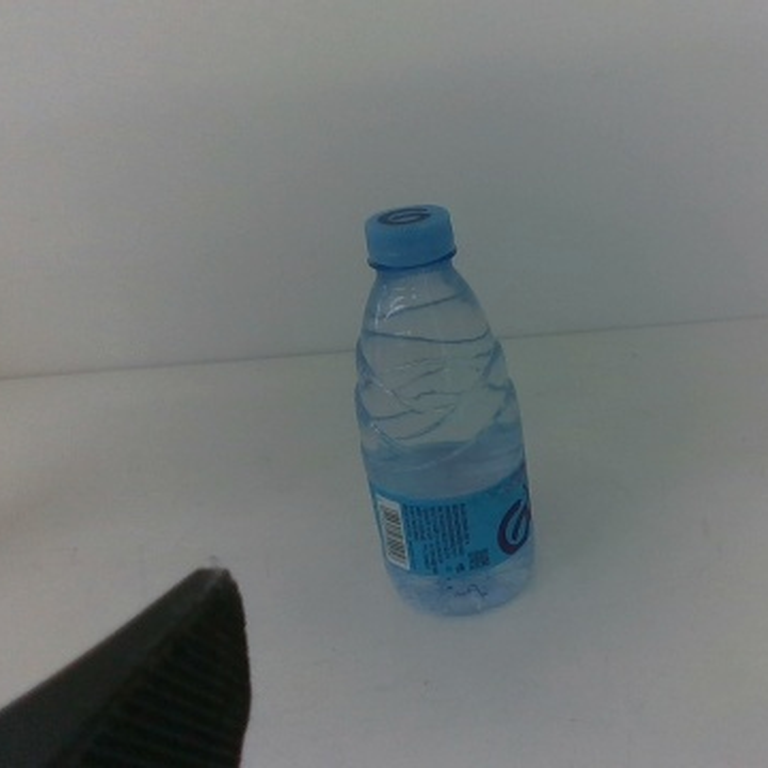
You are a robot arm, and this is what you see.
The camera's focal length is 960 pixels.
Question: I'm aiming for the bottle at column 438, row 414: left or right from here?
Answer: left

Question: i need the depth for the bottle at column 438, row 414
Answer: 0.354m

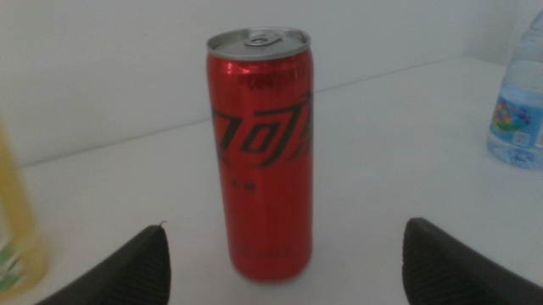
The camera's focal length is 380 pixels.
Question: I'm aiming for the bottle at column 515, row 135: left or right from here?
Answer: right

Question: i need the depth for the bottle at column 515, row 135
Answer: 0.351m

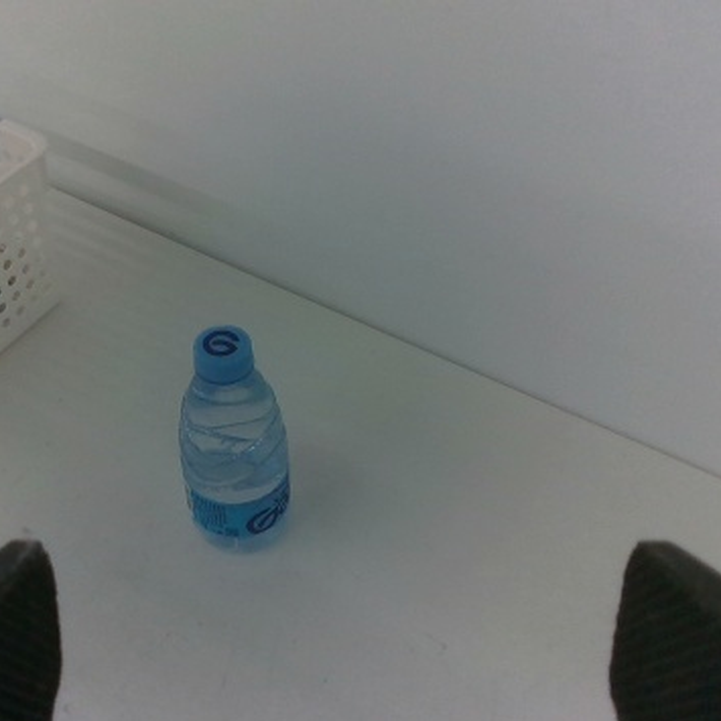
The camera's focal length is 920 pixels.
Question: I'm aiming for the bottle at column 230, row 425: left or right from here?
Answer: left

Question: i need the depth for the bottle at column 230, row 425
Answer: 0.510m

